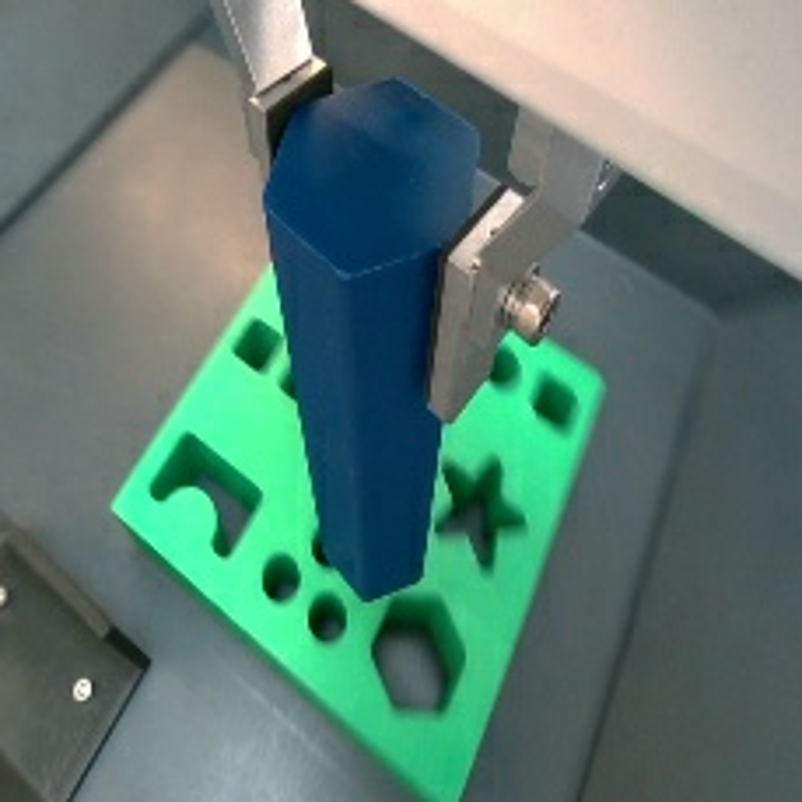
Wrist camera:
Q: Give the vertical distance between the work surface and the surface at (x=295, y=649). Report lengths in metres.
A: Relative to the work surface, the height of the surface at (x=295, y=649) is 0.050 m.
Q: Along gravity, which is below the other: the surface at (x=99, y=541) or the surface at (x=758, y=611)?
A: The one that's lower is the surface at (x=99, y=541).
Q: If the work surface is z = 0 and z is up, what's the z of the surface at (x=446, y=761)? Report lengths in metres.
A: Measured up from the work surface, the surface at (x=446, y=761) is at 0.050 m.
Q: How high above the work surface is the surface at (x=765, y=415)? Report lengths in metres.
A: Measured up from the work surface, the surface at (x=765, y=415) is at 0.051 m.
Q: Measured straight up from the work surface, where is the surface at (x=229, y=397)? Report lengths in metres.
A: Relative to the work surface, the height of the surface at (x=229, y=397) is 0.049 m.
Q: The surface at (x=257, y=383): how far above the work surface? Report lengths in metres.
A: Relative to the work surface, the height of the surface at (x=257, y=383) is 0.050 m.
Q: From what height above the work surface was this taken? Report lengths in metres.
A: The camera is 0.353 m above the work surface.
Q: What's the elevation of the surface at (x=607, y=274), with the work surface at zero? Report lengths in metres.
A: Relative to the work surface, the height of the surface at (x=607, y=274) is 0.000 m.
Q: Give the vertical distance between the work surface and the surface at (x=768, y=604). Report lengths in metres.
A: Measured up from the work surface, the surface at (x=768, y=604) is at 0.063 m.
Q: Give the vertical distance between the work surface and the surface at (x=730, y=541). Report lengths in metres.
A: The surface at (x=730, y=541) is 0.044 m above the work surface.
